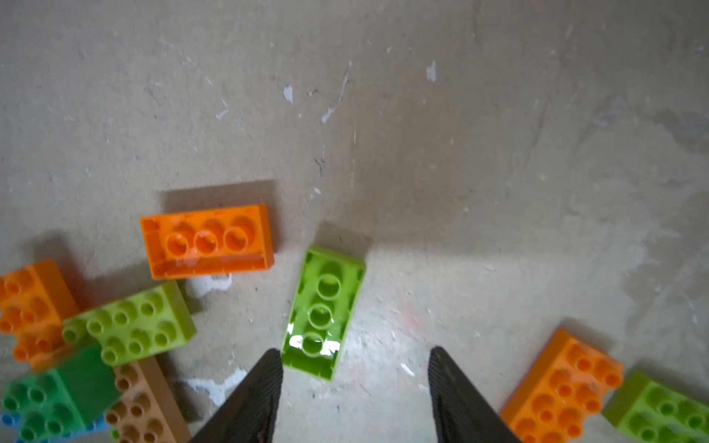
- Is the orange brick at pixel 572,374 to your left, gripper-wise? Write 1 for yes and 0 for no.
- 0
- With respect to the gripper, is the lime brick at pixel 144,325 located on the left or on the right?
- Left.
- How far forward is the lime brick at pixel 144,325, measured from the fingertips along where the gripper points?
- 3.1 centimetres.
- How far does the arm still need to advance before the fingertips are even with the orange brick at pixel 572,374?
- 2.1 centimetres.
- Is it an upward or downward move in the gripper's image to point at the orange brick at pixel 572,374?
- Down.
